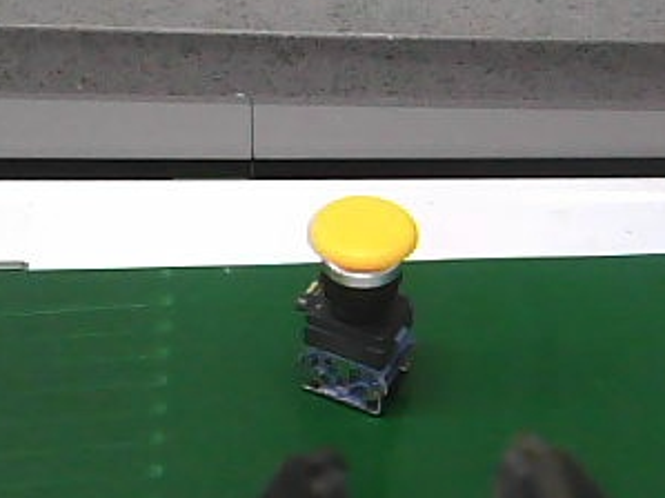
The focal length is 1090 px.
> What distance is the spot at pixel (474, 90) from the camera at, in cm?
60.5 cm
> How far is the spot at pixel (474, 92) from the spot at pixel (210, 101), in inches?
5.8 in
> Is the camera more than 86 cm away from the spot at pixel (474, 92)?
No
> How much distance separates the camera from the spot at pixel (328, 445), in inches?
15.4 in
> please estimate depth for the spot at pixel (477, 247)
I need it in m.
0.591 m
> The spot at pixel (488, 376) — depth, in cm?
42.0 cm
